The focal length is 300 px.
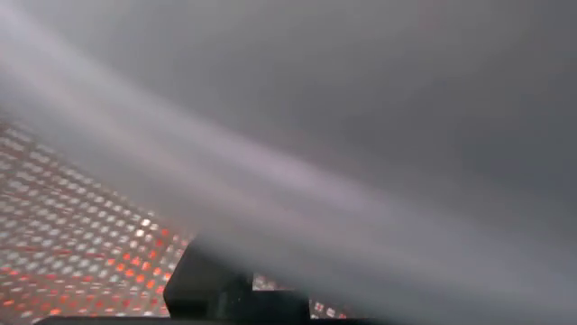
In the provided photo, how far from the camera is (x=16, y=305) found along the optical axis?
0.248 metres

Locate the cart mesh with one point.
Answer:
(73,262)

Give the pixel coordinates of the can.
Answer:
[361,135]
